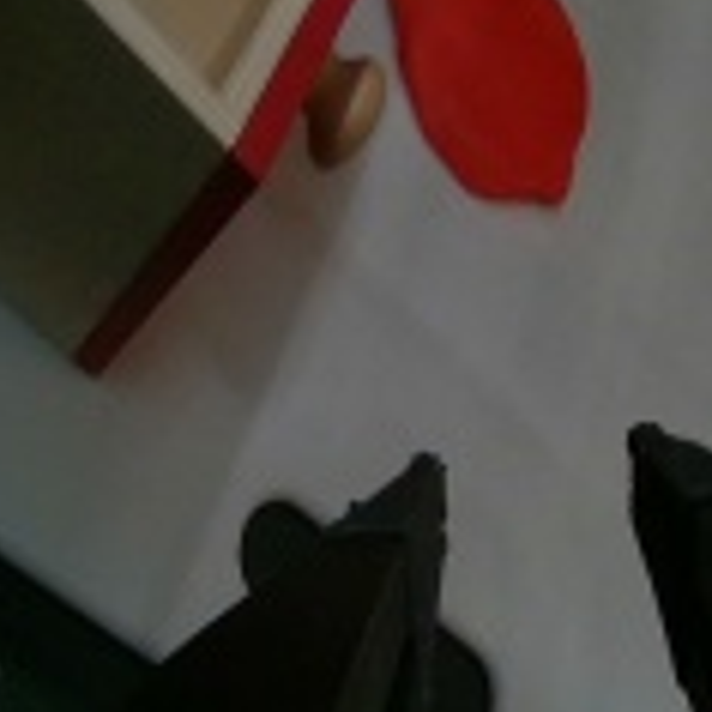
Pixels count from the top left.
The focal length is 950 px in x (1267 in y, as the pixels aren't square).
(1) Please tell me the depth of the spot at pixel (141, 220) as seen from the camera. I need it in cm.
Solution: 18.8 centimetres.
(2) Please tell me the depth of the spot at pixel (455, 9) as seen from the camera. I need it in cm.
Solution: 33.0 centimetres.
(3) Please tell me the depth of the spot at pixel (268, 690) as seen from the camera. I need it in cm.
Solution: 8.6 centimetres.
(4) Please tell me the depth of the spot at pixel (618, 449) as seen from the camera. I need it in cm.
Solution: 31.9 centimetres.
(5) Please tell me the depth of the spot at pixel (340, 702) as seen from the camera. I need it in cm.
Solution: 8.3 centimetres.
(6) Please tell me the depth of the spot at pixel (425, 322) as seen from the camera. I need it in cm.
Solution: 29.4 centimetres.
